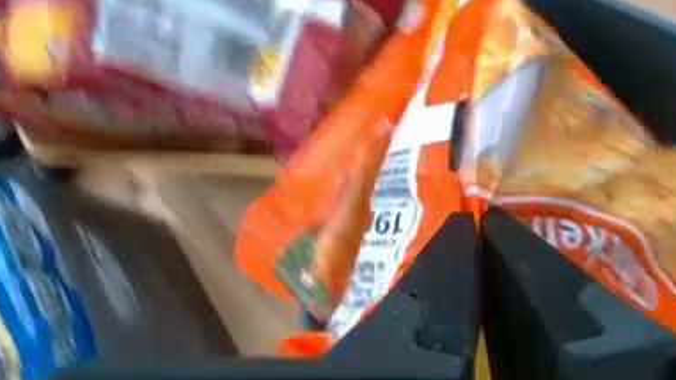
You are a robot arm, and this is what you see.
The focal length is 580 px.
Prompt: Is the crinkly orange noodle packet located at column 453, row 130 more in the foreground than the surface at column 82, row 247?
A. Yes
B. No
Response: A. Yes

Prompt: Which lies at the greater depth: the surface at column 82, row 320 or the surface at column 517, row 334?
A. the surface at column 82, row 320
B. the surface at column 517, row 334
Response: A. the surface at column 82, row 320

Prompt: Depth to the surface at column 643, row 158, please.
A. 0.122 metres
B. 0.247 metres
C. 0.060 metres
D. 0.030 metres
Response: A. 0.122 metres

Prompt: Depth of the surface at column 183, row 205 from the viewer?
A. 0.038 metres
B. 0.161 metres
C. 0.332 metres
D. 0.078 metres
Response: C. 0.332 metres

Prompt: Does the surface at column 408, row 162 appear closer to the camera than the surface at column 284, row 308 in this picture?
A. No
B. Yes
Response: B. Yes

